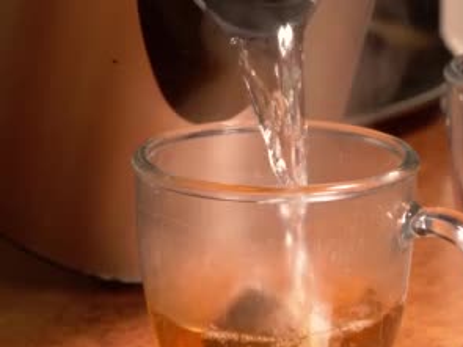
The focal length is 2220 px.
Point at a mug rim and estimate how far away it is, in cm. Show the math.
Pixel: (277, 189)
Edges: (132, 164), (418, 167)
Apparent size = √((418 − 132)² + (167 − 164)²) = 286 px
Actual size ≈ 8.4 cm
Depth = focal length × actual size ÷ apparent size = 2220 × 8.4 ÷ 286 = 65.2 cm
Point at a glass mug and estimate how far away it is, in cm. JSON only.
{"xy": [288, 292], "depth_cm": 65.8}
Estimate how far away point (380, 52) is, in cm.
97.2
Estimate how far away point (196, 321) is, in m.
0.662
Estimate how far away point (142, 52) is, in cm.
74.3
